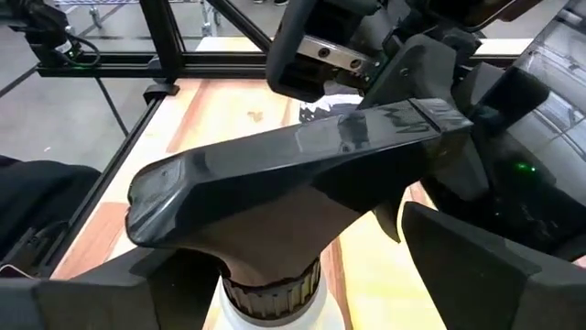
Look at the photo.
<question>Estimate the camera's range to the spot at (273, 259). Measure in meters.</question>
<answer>0.081</answer>
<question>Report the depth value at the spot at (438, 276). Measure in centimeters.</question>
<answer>8.5</answer>
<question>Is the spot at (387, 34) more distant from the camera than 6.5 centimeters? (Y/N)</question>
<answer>Y</answer>
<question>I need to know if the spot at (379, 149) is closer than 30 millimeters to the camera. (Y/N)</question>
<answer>N</answer>
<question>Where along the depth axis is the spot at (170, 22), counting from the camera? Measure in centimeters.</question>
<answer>50.1</answer>
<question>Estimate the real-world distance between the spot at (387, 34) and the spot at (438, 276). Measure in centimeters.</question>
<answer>12.3</answer>
